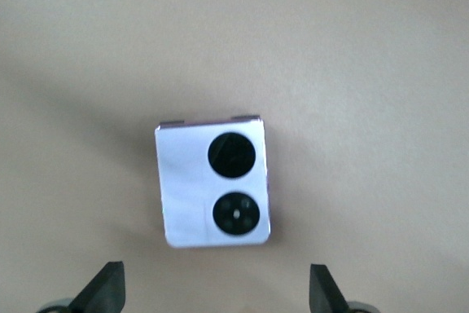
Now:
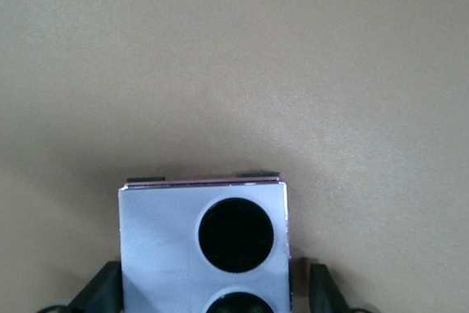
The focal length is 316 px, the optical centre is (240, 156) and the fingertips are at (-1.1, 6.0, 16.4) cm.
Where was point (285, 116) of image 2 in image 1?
[264, 77]
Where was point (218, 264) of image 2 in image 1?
[221, 174]
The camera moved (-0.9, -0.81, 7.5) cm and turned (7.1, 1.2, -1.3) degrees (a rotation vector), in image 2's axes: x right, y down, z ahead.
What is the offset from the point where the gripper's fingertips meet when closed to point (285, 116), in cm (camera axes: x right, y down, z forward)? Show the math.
Match in image 1: (264, 77)
Lens distortion: small
Corrected for the turn = (264, 77) rotated by (-7.1, -1.2, 1.3) degrees = (258, 118)
Disparity in x = 258 - 285 = -27 px
Pixels from centre = 258 - 240 = 18 px
Depth = (focal length * move right - pixels from centre * move ahead) / disparity = (316 * (-0.9) - 18 * 7.5) / (-27) = (-284.4 - 135) / (-27) = -419.4 / (-27) = 15.5 cm
Right of the camera = (x - centre x) * depth / focal length = (285 - 240) * 15.5 / 316 = 2.2 cm
Down from the camera = (y - centre y) * depth / focal length = (116 - 156) * 15.5 / 316 = -2.0 cm
Offset = (right, down, depth) - fingertips = (2.2, -2.0, 15.5) - (-1.1, 6.0, 16.4) = (3.3, -8.0, -0.9) cm
If I closed now, would that point be between the fingertips? no
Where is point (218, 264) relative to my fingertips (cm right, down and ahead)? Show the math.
Match in image 1: (221, 174)
Lens distortion: small
Corrected for the turn = (221, 174) rotated by (-7.1, -1.2, 1.3) degrees = (213, 213)
Disparity in y = 213 - 264 = -51 px
Pixels from centre = 213 - 156 = 57 px
Depth = (focal length * move down - pixels from centre * move ahead) / disparity = (316 * (-0.81) - 57 * 7.5) / (-51) = (-255.96 - 427.5) / (-51) = -683.46 / (-51) = 13.4 cm
Right of the camera = (x - centre x) * depth / focal length = (218 - 240) * 13.4 / 316 = -0.9 cm
Down from the camera = (y - centre y) * depth / focal length = (264 - 156) * 13.4 / 316 = 4.6 cm
Offset = (right, down, depth) - fingertips = (-0.9, 4.6, 13.4) - (-1.1, 6.0, 16.4) = (0.2, -1.4, -3.0) cm
If I closed now, would that point be between the fingertips? maybe
